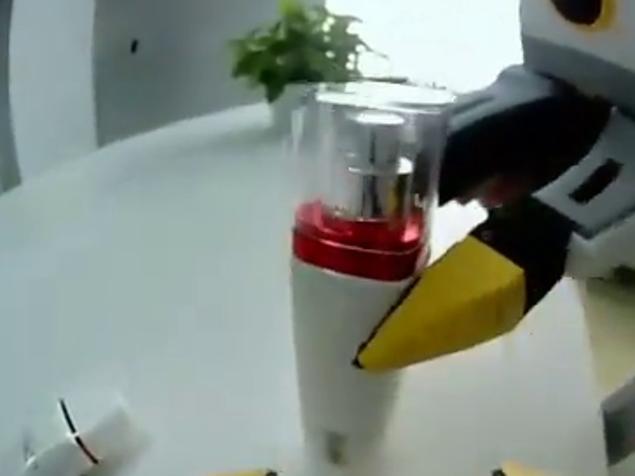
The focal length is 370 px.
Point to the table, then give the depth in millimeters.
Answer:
(143, 279), 314 millimeters

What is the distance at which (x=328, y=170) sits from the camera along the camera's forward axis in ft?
0.311

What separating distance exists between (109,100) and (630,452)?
11.484ft

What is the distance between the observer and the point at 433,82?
1941 mm

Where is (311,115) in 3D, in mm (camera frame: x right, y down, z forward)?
(-2, -32, 94)

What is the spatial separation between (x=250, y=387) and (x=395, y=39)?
2.161m

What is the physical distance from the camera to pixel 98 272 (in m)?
0.329

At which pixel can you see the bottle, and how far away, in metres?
(360, 279), 0.098 metres

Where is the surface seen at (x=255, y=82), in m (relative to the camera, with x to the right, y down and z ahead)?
(-0.156, -0.378, 0.831)

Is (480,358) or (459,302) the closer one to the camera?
(459,302)

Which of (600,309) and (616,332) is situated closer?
(616,332)

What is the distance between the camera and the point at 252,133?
35.65 inches

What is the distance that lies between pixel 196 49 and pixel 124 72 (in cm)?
72.9

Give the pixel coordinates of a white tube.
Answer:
(39,471)

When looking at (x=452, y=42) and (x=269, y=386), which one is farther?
(x=452, y=42)

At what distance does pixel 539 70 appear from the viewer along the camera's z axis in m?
0.127

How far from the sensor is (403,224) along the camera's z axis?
9.6cm

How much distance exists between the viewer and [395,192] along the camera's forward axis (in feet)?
0.305

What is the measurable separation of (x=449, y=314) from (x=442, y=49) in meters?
2.174

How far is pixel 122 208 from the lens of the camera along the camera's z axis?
0.481 meters
